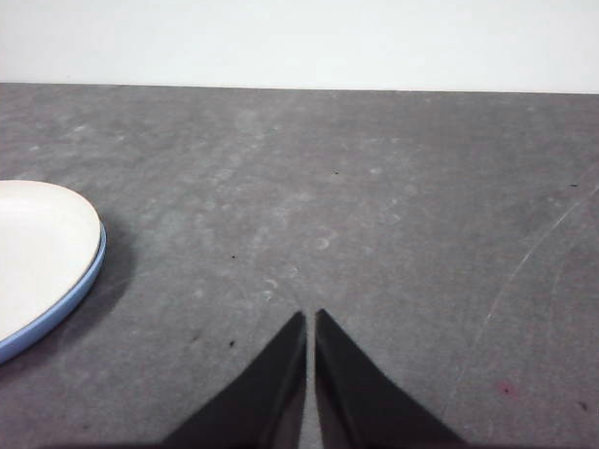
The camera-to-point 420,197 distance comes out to 41.1 cm.
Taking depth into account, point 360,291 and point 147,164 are 31.0 cm apart.
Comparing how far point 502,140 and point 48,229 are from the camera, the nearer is point 48,229.
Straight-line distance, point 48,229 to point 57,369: 14.8 cm.
